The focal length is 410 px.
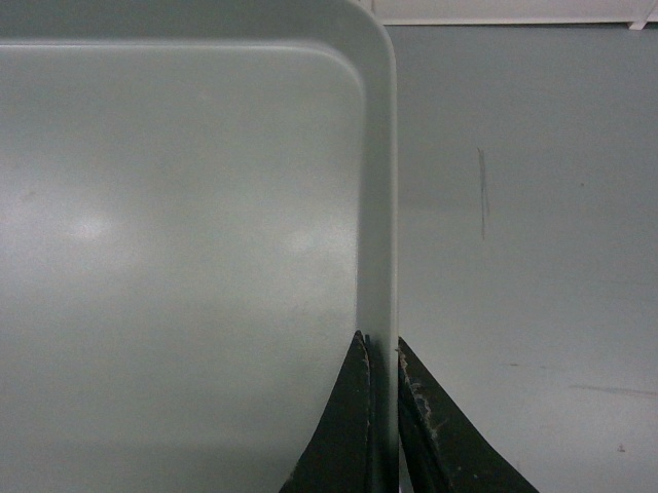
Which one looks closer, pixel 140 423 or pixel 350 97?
pixel 140 423

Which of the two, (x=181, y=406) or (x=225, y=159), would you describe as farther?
(x=225, y=159)

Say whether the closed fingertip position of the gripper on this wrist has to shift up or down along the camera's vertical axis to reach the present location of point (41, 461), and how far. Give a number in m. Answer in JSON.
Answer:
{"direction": "down", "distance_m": 0.027}

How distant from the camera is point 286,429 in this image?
0.099 metres

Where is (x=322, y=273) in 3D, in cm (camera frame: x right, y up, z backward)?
(-0.4, -0.5, -11.1)

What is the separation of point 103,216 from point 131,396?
51 millimetres

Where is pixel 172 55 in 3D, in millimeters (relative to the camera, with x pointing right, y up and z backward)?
(-53, 65, -133)

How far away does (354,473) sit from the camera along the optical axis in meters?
0.061

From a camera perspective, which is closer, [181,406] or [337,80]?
[181,406]

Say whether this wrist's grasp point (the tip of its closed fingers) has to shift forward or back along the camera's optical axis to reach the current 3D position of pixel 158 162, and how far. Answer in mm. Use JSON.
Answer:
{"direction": "forward", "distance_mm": 22}

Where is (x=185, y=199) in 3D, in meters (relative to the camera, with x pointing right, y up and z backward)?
(-0.044, 0.016, -0.120)

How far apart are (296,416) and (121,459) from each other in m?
0.043

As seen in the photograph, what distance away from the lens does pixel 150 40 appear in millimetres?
134

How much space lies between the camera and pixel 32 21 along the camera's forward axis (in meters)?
0.133

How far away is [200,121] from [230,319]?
63mm

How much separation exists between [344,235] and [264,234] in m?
0.023

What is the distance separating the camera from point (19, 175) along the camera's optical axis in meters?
0.122

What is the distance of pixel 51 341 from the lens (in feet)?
0.350

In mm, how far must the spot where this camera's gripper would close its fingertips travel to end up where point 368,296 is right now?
13

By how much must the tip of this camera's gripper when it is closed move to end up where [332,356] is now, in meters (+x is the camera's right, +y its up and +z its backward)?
(-0.010, -0.003, -0.002)

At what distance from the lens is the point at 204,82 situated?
0.428 feet

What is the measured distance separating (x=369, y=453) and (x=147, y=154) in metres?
0.106

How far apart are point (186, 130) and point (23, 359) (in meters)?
0.077

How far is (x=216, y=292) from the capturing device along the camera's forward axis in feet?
0.364

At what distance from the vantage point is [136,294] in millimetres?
111
